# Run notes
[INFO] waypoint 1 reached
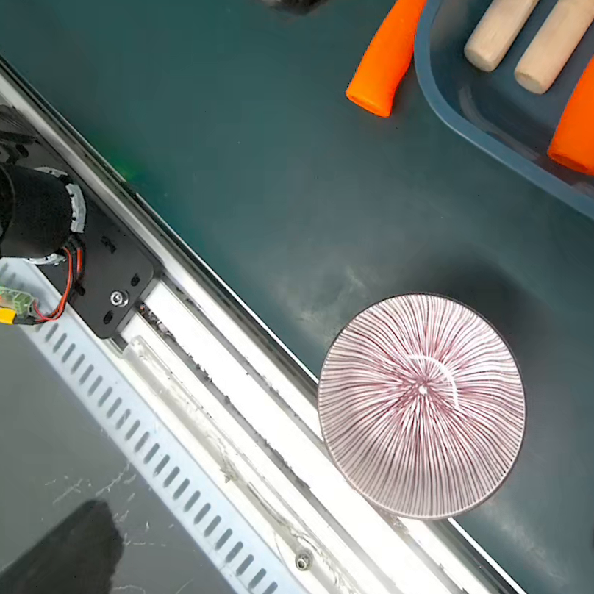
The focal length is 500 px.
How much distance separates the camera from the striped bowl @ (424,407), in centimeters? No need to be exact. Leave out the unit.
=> 30
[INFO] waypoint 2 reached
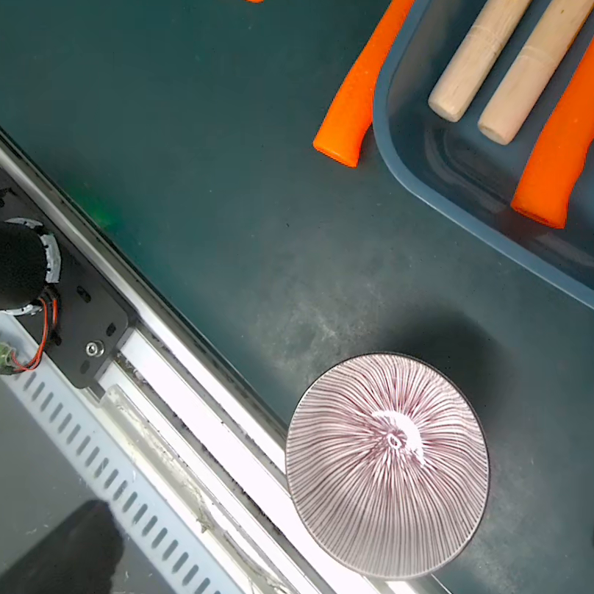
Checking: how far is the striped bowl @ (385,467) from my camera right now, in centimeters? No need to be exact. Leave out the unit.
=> 31
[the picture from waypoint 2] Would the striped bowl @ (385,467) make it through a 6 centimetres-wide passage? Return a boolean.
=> False
